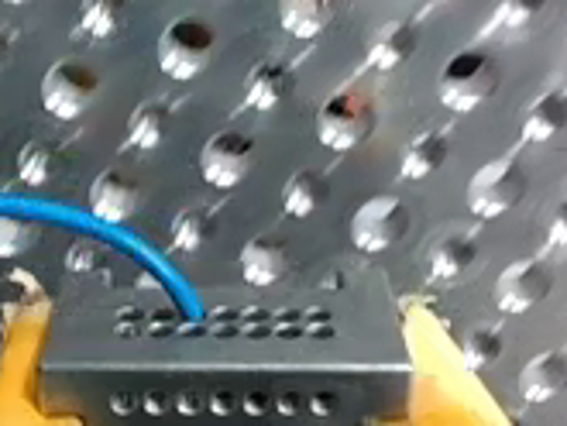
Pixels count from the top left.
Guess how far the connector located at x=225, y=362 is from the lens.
11.2 centimetres.
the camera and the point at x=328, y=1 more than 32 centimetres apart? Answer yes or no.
No.
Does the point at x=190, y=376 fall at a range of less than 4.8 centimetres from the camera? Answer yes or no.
No.
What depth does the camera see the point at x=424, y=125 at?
17.0 centimetres.
